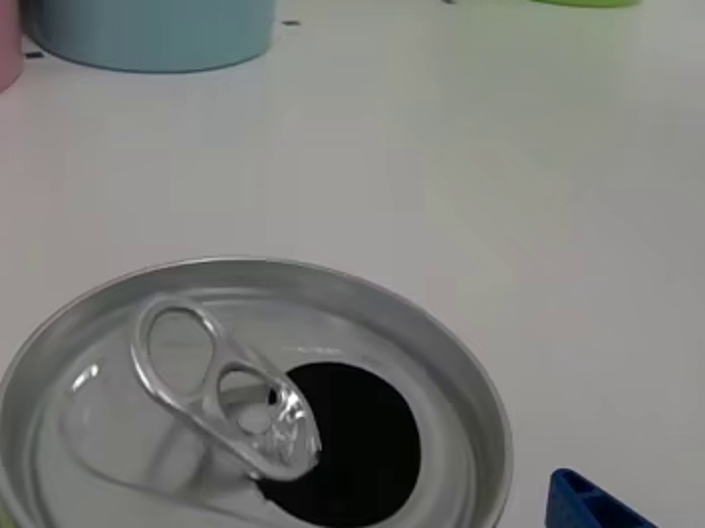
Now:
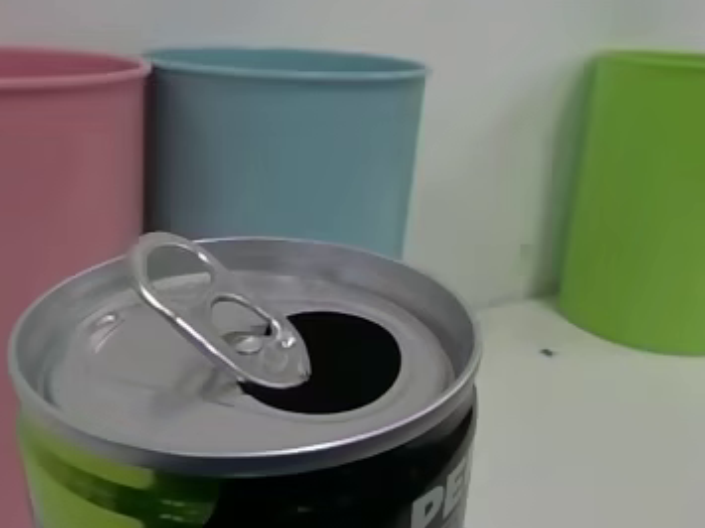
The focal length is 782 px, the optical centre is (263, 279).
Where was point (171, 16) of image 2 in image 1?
out of view
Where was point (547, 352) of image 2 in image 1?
[450, 1]
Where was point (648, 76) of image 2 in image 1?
out of view
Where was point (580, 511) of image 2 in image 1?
[456, 99]
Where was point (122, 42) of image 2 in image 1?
out of view
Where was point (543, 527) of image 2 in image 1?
[417, 108]
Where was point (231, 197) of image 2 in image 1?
out of view
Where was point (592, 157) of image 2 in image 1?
out of view
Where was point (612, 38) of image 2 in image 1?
out of view
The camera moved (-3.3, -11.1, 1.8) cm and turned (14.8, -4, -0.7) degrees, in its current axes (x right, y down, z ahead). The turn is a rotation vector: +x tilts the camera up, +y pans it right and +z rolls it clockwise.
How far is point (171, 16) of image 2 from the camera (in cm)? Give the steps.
Match in image 1: out of view, so can't triangulate
Depth by eye ≈ 48.3 cm
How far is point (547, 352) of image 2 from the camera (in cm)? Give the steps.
Match in image 1: (450, 1)
Lens distortion: small
Corrected for the turn = (450, 1) rotated by (-14.8, 4, 0.7) degrees = (499, 213)
Shift in y = 213 − 352 = -139 px
Pixels from centre = 213 − 279 = -66 px
Depth = (focal length × move down − pixels from centre × move ahead) / shift = (782 × (-11.1) − (-66) × 1.8) / (-139) = (-8680.2 − (-118.8)) / (-139) = -8561.4 / (-139) = 61.6 cm
